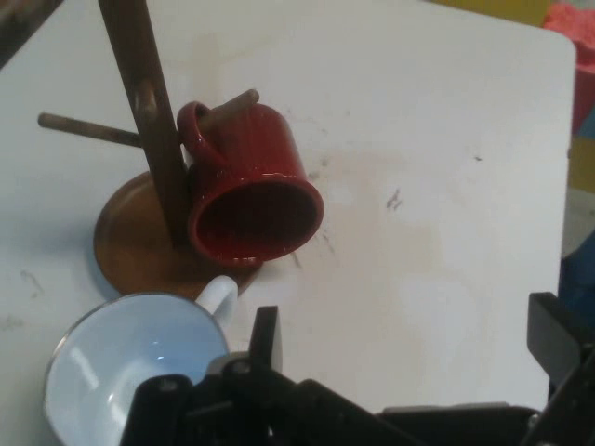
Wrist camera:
<question>Tell me the distance from the camera to the surface at [312, 139].
A: 114.9 cm
B: 163.8 cm
C: 80.6 cm
D: 56.6 cm</question>
<answer>D: 56.6 cm</answer>
<question>Where along the depth axis is the surface at [495, 273], counting from the camera?
A: 77.0 cm
B: 49.0 cm</question>
<answer>B: 49.0 cm</answer>
<question>How far is the surface at [119, 259] from the surface at [212, 15]?
A: 7.2 cm
B: 3.3 cm
C: 15.7 cm
D: 33.9 cm</question>
<answer>D: 33.9 cm</answer>
